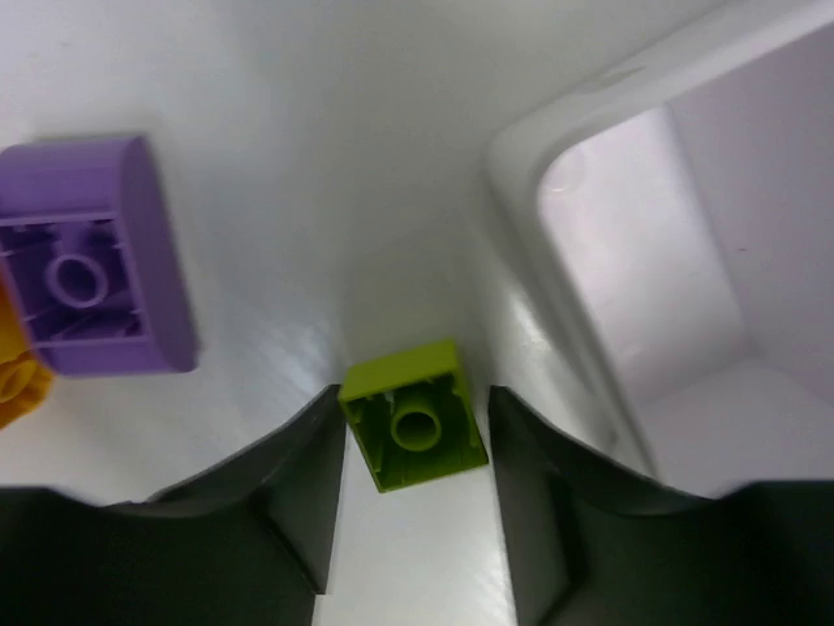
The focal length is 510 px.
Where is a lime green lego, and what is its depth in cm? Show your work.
Pixel: (407, 407)
Edge pixels: (392, 355), (427, 478)
Apparent span = sqrt((427 - 392)^2 + (478 - 355)^2) = 128 px
True span: about 3.5 cm
Depth = focal length * true span / apparent span = 510 * 3.5 / 128 = 13.9 cm
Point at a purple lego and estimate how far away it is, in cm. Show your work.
Pixel: (91, 270)
Edge pixels: (63, 141), (113, 373)
Apparent span = sqrt((113 - 63)^2 + (373 - 141)^2) = 237 px
True span: about 5.8 cm
Depth = focal length * true span / apparent span = 510 * 5.8 / 237 = 12.5 cm
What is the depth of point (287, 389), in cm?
15.5
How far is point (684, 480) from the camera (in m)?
0.16
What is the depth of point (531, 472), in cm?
9.0
